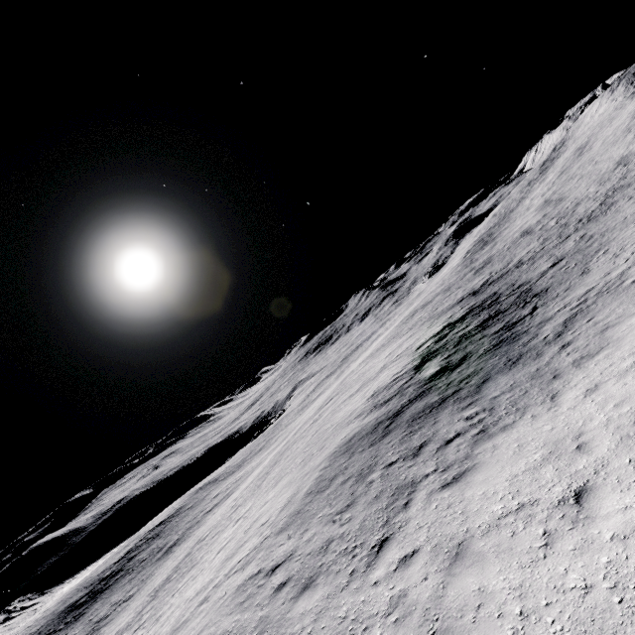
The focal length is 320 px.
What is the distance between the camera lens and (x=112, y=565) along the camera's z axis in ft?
169

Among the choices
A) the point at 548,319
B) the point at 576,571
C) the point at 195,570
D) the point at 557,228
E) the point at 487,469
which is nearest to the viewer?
the point at 576,571

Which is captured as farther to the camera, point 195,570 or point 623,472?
point 195,570

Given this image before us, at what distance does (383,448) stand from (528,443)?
19.4 feet

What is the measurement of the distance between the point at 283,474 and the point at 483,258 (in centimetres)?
4699

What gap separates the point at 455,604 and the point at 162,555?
50.5m

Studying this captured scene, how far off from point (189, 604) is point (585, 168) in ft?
229

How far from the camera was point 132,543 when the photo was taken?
2221 inches

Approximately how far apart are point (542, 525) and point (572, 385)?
497cm

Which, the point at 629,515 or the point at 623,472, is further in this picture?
the point at 623,472

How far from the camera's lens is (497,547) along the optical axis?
5129 millimetres

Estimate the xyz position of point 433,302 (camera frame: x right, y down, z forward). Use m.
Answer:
(16.74, -2.23, 45.97)

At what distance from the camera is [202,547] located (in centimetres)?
2514

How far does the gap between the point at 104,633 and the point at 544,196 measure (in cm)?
8789

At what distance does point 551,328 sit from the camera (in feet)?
44.1

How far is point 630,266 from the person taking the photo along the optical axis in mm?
14133

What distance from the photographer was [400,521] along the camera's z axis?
7570 millimetres

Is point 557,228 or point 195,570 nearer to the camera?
point 195,570

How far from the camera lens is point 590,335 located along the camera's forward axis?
10531 mm

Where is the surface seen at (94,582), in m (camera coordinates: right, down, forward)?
(-34.44, 41.04, 49.09)

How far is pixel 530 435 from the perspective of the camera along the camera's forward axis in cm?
755

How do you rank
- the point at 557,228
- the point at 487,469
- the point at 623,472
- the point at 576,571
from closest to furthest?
the point at 576,571 < the point at 623,472 < the point at 487,469 < the point at 557,228

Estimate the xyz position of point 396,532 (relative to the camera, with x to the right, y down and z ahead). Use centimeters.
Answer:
(180, 491, 725)
